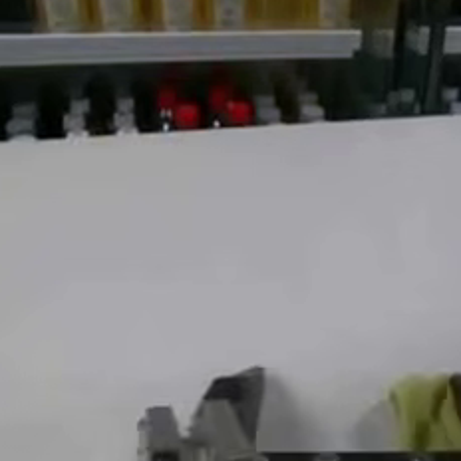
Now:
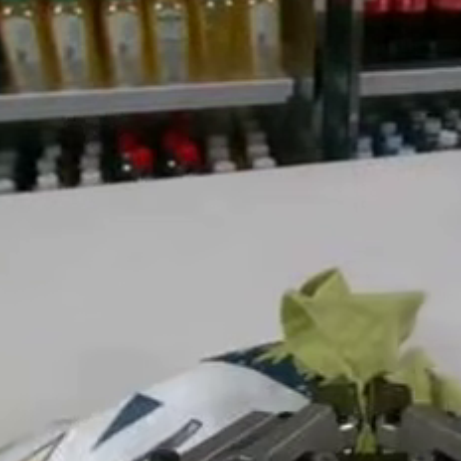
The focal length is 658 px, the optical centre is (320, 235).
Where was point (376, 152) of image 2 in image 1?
[440, 112]
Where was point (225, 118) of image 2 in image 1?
[271, 77]
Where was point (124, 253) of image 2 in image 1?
[273, 218]
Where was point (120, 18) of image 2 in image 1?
out of view
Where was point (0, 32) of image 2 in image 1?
out of view
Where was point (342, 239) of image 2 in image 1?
out of view
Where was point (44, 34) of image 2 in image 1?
out of view
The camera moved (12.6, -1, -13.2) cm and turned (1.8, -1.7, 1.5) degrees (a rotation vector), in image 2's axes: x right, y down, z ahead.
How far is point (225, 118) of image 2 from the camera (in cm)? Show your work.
Match in image 1: (271, 77)
Lens distortion: small
With the camera's turn undone = (271, 77) rotated by (-1.8, 1.7, -1.5) degrees = (287, 100)
Parallax in x = 287 - 225 = 62 px
Pixels from centre = 287 - 320 = -33 px
Depth = (focal length * move right - pixels from centre * move ahead) / parallax = (658 * 12.6 - (-33) * (-13.2)) / 62 = (8290.8 - 435.6) / 62 = 7855.2 / 62 = 126.7 cm
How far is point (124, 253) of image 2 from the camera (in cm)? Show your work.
Match in image 1: (273, 218)
Lens distortion: small
With the camera's turn undone = (273, 218) rotated by (-1.8, 1.7, -1.5) degrees = (292, 240)
Parallax in x = 292 - 124 = 168 px
Pixels from centre = 292 - 320 = -28 px
Depth = (focal length * move right - pixels from centre * move ahead) / parallax = (658 * 12.6 - (-28) * (-13.2)) / 168 = (8290.8 - 369.6) / 168 = 7921.2 / 168 = 47.1 cm
